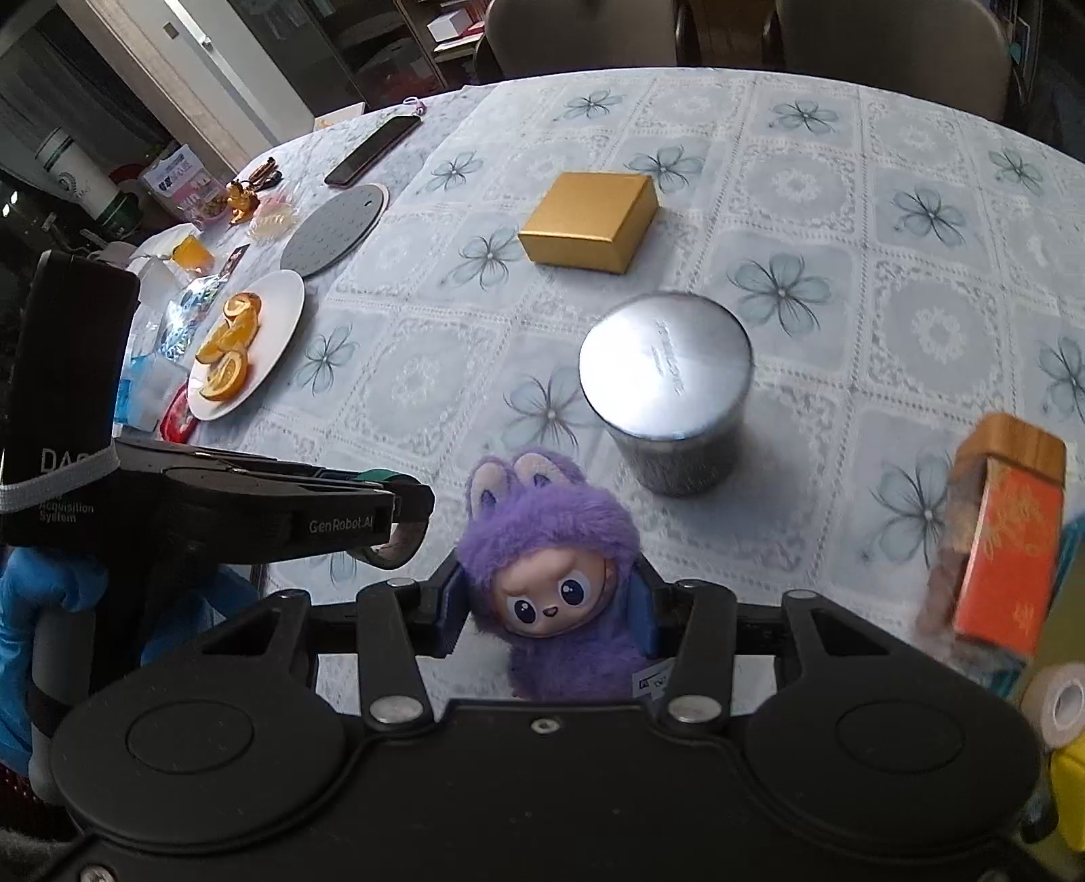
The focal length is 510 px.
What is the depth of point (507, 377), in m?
0.36
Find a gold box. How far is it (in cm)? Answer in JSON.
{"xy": [589, 222], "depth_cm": 35.4}
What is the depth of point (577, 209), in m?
0.37
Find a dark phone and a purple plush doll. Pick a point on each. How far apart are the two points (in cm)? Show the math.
Dark phone: pixel (397, 127), depth ≈ 62.8 cm
Purple plush doll: pixel (548, 549), depth ≈ 11.6 cm
Difference across the image ≈ 54.4 cm
Depth difference = 62.8 - 11.6 = 51.2 cm
Straight-line distance = √(difference across the image² + depth difference²) = √(54.4² + 51.2²) = 74.7 cm
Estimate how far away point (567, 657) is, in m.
0.12
